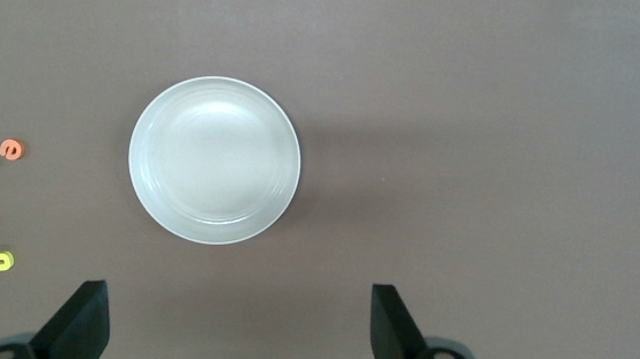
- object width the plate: 196 millimetres
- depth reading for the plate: 534 millimetres
